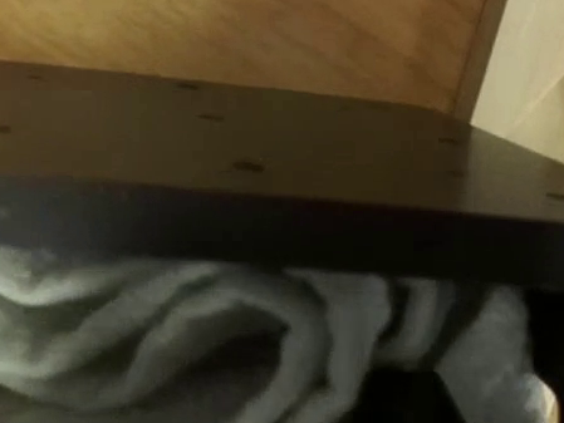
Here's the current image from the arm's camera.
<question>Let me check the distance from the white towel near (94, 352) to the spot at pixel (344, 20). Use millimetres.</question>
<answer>around 131 millimeters</answer>
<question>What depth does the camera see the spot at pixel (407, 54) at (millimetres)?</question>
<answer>around 261 millimeters</answer>
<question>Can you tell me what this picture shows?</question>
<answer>It shows a dark, flat surface with small marks on it, a wood-grained panel behind it, and crumpled pale fabric below its front edge.</answer>
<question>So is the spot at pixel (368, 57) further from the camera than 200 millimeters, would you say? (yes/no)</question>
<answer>yes</answer>
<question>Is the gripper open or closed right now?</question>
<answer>I can't tell, because no gripper fingers are clearly visible in the photo.</answer>
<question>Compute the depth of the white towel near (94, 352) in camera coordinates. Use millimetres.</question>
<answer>around 160 millimeters</answer>
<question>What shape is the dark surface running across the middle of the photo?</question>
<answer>It is a long, flat slab with a straight front edge.</answer>
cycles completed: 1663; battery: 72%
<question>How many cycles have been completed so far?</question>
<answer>1663 cycles</answer>
